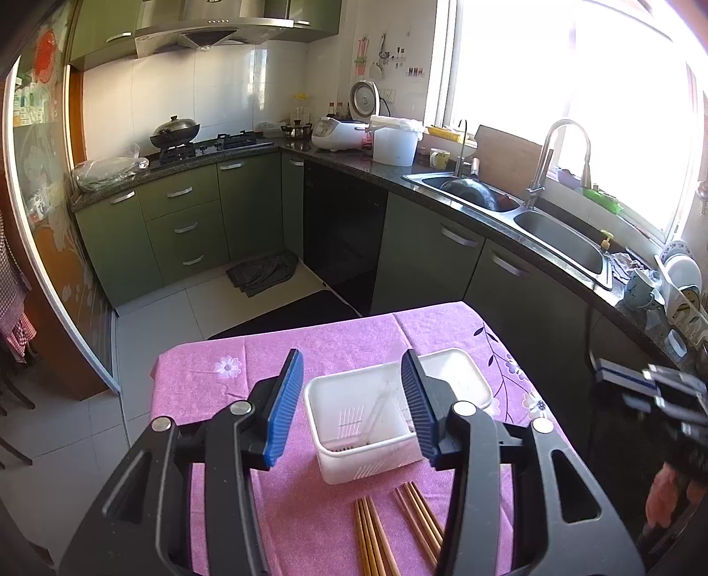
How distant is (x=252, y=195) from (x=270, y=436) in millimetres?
1656

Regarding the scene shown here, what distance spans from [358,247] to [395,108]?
917 mm

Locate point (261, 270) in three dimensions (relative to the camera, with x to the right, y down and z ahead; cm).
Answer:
(-59.1, -13.0, 172.6)

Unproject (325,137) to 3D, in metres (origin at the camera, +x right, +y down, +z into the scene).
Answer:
(-0.127, -0.759, 1.203)

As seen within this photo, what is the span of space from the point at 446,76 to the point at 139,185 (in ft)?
5.750

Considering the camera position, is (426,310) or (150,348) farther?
(150,348)

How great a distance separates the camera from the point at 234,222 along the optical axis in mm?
1526

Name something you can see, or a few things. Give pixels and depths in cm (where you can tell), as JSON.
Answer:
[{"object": "dark mat", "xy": [263, 270], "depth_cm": 172.8}, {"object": "bright window", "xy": [575, 89]}, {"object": "double sink", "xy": [522, 213], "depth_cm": 81.4}, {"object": "steel range hood", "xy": [208, 29]}]

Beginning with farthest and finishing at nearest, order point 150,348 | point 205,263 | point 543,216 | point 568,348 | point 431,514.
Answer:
point 205,263 → point 150,348 → point 543,216 → point 568,348 → point 431,514

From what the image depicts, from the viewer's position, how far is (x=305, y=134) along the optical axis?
164.2 centimetres

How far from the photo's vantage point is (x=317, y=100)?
5.440 feet

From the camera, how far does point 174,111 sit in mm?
1241

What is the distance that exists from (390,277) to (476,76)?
1207 mm

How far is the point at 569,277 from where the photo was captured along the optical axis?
52.0 cm

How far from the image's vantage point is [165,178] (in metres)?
1.085

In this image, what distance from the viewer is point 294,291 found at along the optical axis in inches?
63.87

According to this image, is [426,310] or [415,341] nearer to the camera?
[415,341]

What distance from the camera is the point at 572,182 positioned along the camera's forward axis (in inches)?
30.83
